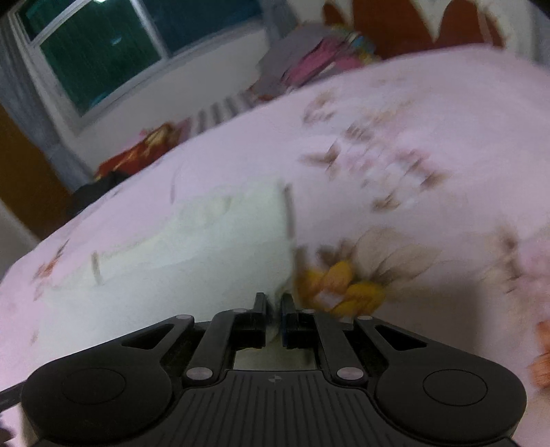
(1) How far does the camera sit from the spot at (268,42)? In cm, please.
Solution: Looks like 144.5 centimetres.
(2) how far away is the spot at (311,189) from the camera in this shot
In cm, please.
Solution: 25.0 centimetres from the camera.
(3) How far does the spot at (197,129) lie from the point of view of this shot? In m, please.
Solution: Estimated at 1.375 metres.
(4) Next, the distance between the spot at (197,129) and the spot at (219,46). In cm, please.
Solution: About 70.1 centimetres apart.
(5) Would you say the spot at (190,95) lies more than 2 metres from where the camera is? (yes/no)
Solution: no
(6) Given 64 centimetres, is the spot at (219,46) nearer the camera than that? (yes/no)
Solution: no
